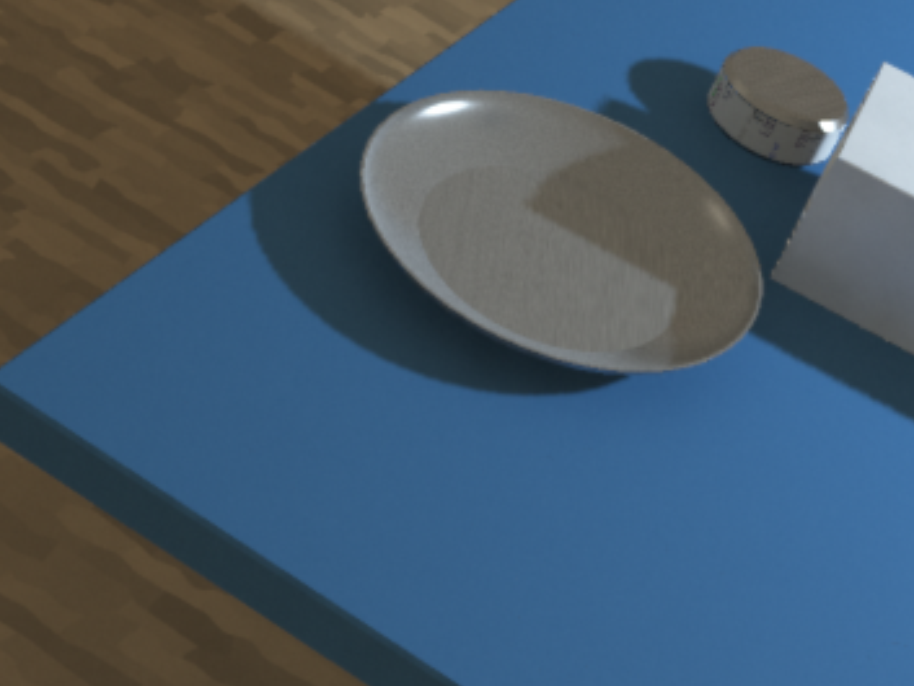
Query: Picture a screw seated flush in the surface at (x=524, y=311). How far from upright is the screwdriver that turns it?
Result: 0 degrees
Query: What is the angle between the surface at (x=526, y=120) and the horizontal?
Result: 37 degrees
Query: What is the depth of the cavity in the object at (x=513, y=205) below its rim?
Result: 24 mm
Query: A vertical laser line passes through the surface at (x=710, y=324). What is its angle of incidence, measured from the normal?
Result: 30 degrees
